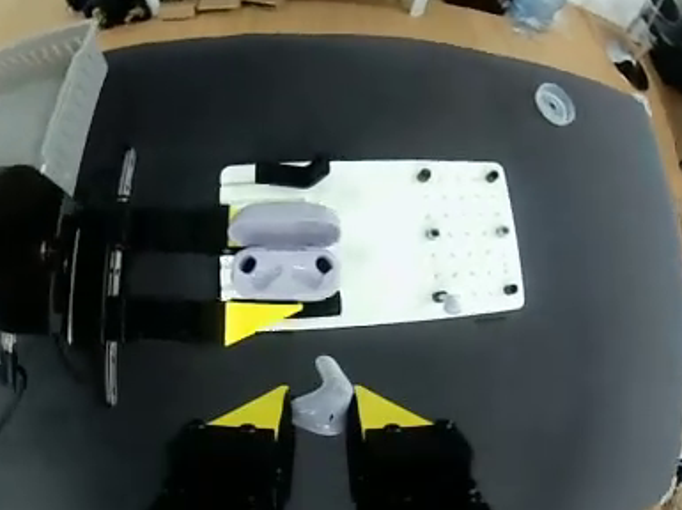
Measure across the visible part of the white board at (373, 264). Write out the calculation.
Physical size ≈ 15.8 cm
Edges: (368, 162), (376, 325)
Size in pixels = sqrt((376 - 368)^2 + (325 - 162)^2) = 163 px
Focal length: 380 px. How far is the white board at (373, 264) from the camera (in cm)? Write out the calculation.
Depth = focal length * physical size / size in pixels = 380 * 15.8 / 163 = 36.8 cm
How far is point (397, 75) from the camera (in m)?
0.397
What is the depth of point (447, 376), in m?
0.335
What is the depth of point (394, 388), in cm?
32.9
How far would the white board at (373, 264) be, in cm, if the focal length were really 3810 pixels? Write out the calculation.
Depth = focal length * physical size / size in pixels = 3810 * 15.8 / 163 = 369.3 cm
